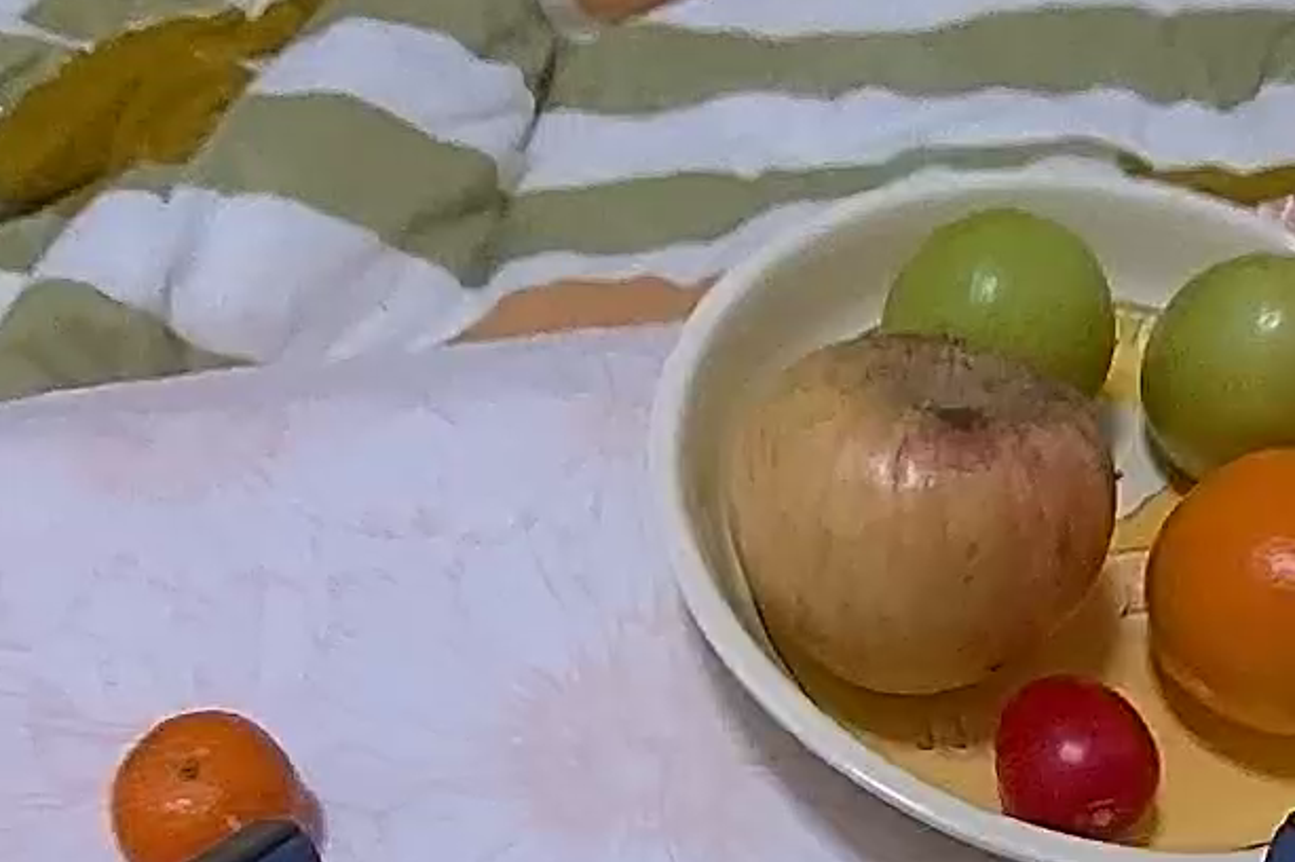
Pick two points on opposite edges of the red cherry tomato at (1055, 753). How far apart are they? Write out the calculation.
Physical size ≈ 3.1 cm
Opposite edges: (994, 742), (1161, 772)
Apparent size = √((1161 - 994)² + (772 - 742)²) = 170 px
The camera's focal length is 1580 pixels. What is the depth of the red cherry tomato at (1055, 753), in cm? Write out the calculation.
Distance = focal length · physical size / apparent size = 1580 · 3.1 / 170 = 28.8 cm
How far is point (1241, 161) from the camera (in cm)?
76.5
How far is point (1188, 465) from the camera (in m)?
0.345
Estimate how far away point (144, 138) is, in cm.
69.3
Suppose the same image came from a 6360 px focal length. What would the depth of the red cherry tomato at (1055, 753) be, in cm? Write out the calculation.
Distance = focal length · physical size / apparent size = 6360 · 3.1 / 170 = 116.0 cm
